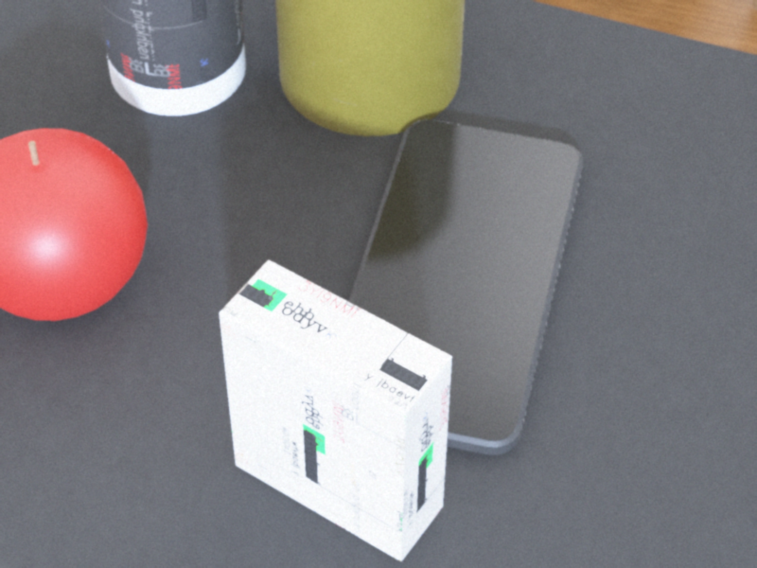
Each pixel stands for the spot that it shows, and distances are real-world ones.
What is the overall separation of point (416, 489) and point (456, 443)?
0.053 m

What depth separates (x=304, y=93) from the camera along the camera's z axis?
0.729 metres

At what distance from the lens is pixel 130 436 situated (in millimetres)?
634

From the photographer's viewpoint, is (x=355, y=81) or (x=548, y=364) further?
(x=355, y=81)

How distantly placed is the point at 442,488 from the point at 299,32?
20.8 centimetres

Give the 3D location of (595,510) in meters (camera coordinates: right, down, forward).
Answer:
(0.078, 0.081, 0.615)

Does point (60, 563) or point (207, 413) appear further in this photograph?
point (207, 413)

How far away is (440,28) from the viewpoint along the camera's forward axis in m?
0.702

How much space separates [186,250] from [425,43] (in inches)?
5.06

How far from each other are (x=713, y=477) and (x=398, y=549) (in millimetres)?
120

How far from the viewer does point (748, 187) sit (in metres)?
0.714

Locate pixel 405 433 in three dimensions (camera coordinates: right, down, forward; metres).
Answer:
(0.008, 0.047, 0.540)

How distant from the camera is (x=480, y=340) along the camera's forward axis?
65.3 cm

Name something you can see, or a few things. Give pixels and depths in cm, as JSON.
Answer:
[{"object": "phone", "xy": [473, 264], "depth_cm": 67.7}]

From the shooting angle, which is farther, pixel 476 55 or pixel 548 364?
pixel 476 55

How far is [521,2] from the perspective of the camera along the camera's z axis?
78.7cm

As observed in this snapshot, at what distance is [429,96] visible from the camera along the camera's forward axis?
0.726 metres

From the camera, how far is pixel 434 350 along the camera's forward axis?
0.546 m
